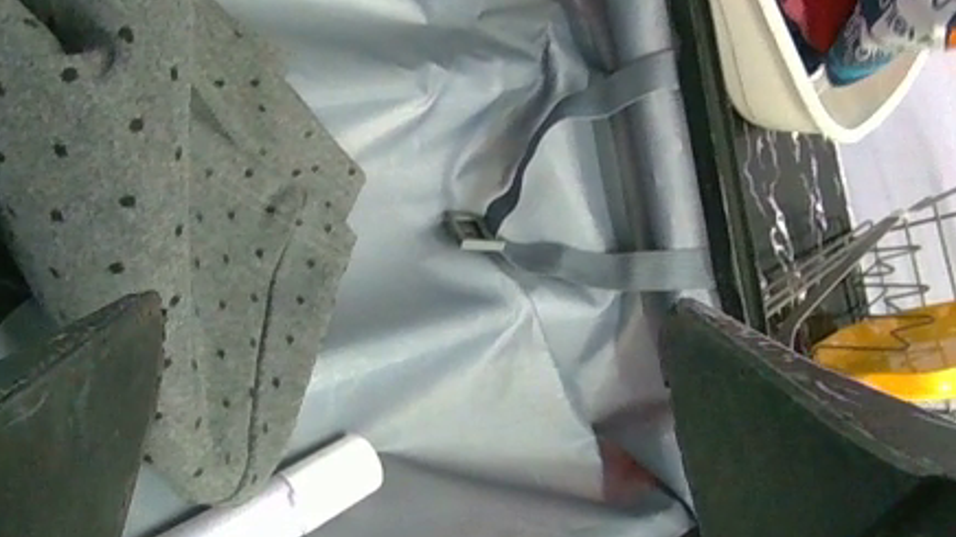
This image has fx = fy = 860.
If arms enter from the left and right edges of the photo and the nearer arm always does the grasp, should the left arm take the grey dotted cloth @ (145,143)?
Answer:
yes
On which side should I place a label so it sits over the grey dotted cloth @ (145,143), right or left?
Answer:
left
